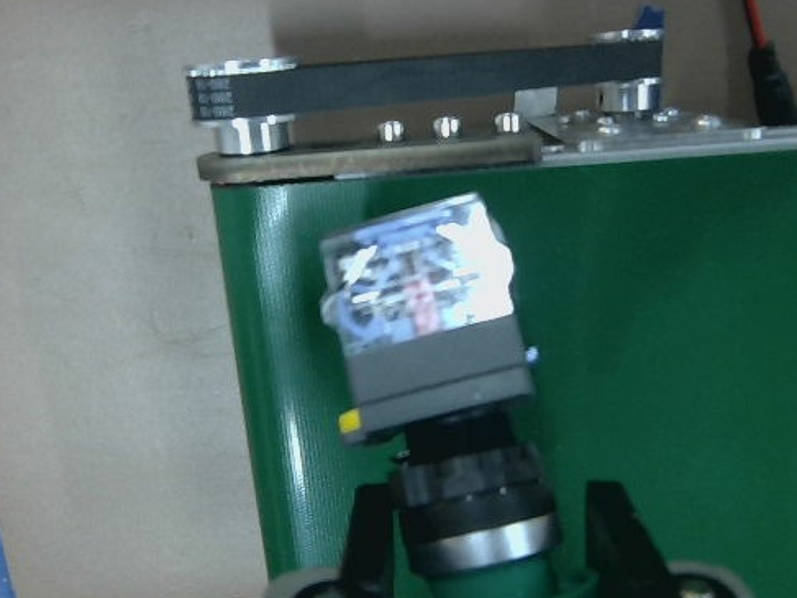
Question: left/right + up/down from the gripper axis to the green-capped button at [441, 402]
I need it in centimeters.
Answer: Shift 1.0 cm left and 3.1 cm up.

